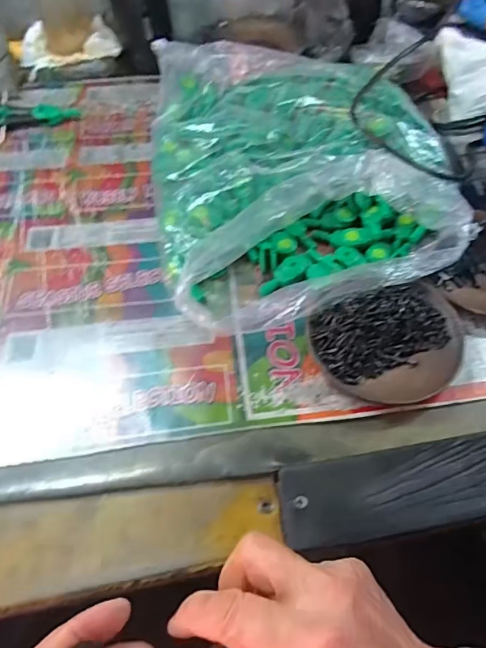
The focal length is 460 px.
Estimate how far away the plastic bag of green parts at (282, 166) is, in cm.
41.9
